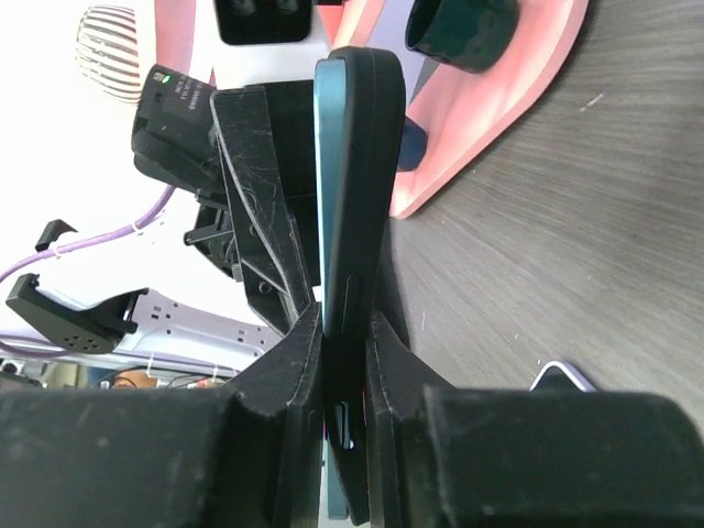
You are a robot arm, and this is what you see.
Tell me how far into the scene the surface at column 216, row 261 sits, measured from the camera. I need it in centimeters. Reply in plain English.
Relative to the camera, the surface at column 216, row 261 sits at a depth of 32.9 cm.
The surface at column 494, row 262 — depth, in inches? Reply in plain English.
From the lens, the surface at column 494, row 262 is about 16.7 in away.
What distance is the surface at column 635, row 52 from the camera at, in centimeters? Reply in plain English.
The distance between the lens and the surface at column 635, row 52 is 31.6 cm.
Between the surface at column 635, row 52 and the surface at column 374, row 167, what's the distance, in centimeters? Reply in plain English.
A string stretched from the surface at column 635, row 52 to the surface at column 374, row 167 would measure 33.5 cm.
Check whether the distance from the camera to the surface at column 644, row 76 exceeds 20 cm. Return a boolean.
True
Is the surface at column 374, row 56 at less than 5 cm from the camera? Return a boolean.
False
